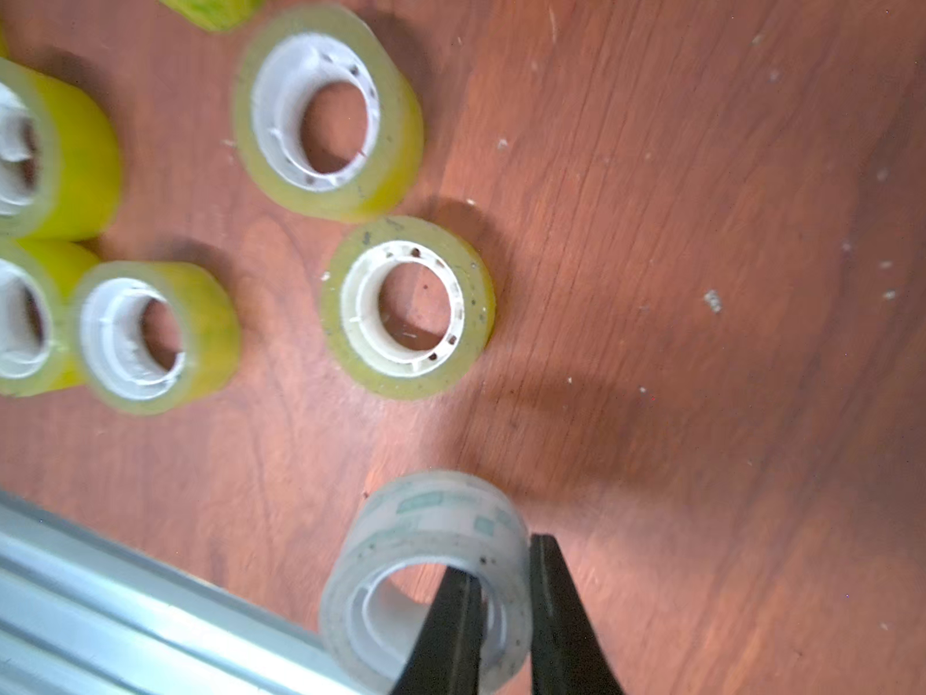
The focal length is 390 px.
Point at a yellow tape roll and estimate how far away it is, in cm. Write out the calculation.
Pixel: (318, 47)
Opposite edges: (249, 174), (396, 68)
Size in the image = √((396 - 249)² + (174 - 68)²) = 181 px
True size ≈ 4.8 cm
Depth = focal length · true size / size in the image = 390 · 4.8 / 181 = 10.3 cm
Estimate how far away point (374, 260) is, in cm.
10.9
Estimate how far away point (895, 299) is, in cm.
10.9
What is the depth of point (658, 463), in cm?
12.3
